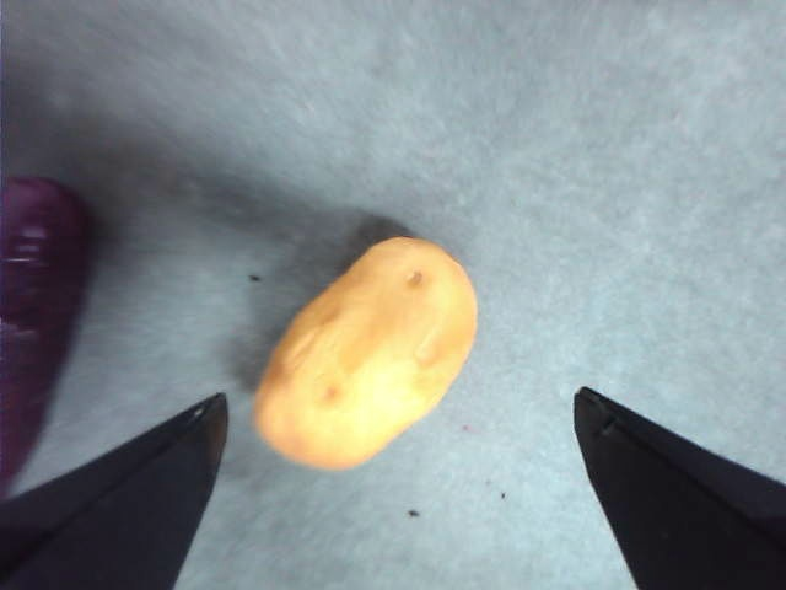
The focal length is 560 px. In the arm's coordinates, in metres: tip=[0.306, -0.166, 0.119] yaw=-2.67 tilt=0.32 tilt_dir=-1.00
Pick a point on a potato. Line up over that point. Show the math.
Potato: pixel (369, 349)
Spot straight below the gripper: (407, 368)
Error right in the image ≈ -0.013 m
Error up in the image ≈ 0.007 m
Image right, in the arm's axes = (cos(yaw), sin(yaw)) = (cos(-2.67), sin(-2.67)) = (-0.891, -0.454)
Image up, in the arm's axes = (-sin(yaw), cos(yaw)) = (0.454, -0.891)
Move = error right × image right + error up × image up = -0.013 × (-0.891, -0.454) + 0.007 × (0.454, -0.891) = (0.015, 0.000) m
New position = tip + move = (0.306, -0.166) + (0.015, 0.000) = (0.321, -0.166) m
Distance to move = √(0.015² + 0.000²) = 0.015 m
Lined up to begin with (within 0.02 m)? 0.015 < 0.02, so yes
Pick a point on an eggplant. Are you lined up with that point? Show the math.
Eggplant: pixel (31, 295)
Spot straight below the gripper: (407, 368)
Error right in the image ≈ -0.138 m
Error up in the image ≈ 0.025 m
Image right, in the arm's axes = (cos(yaw), sin(yaw)) = (cos(-2.67), sin(-2.67)) = (-0.891, -0.454)
Image up, in the arm's axes = (-sin(yaw), cos(yaw)) = (0.454, -0.891)
Move = error right × image right + error up × image up = -0.138 × (-0.891, -0.454) + 0.025 × (0.454, -0.891) = (0.134, 0.040) m
New position = tip + move = (0.306, -0.166) + (0.134, 0.040) = (0.440, -0.126) m
Distance to move = √(0.134² + 0.040²) = 0.140 m
Lined up (within 0.02 m)? 0.140 ≥ 0.02, so no
